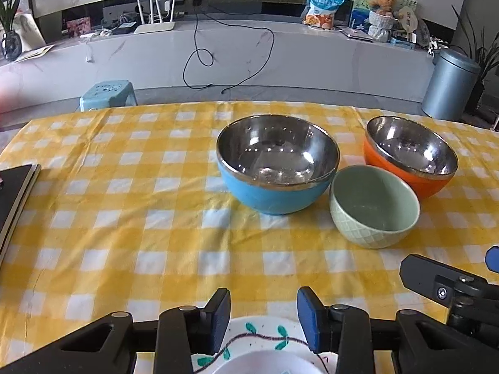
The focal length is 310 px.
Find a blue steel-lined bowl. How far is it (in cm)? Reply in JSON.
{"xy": [277, 164], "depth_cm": 33.6}
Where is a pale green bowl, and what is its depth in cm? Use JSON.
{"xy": [374, 206], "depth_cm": 33.2}
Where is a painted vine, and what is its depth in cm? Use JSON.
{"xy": [260, 338], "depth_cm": 22.8}
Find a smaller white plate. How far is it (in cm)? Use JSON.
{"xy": [264, 365], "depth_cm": 20.8}
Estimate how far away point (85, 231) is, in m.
0.300
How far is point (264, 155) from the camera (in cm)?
33.8
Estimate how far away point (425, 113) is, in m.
1.469
